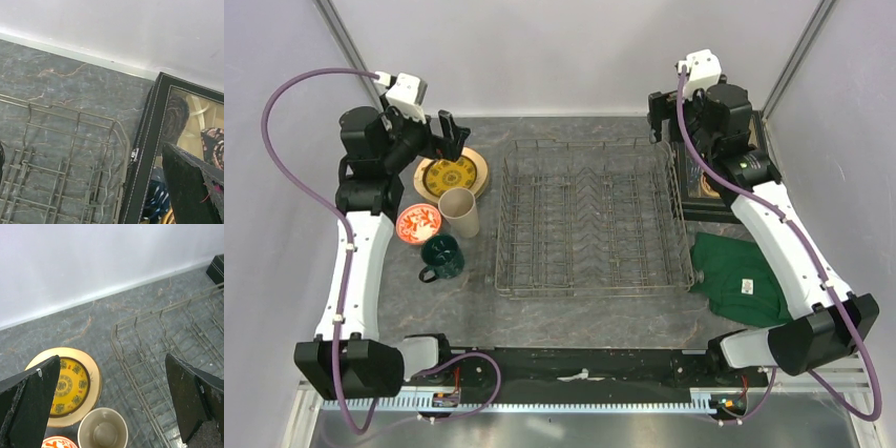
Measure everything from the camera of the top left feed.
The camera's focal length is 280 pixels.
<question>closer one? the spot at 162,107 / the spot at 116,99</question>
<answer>the spot at 162,107</answer>
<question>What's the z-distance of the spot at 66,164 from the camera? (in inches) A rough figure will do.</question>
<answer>~19in</answer>
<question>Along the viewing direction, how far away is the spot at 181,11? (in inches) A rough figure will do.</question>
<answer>~19in</answer>
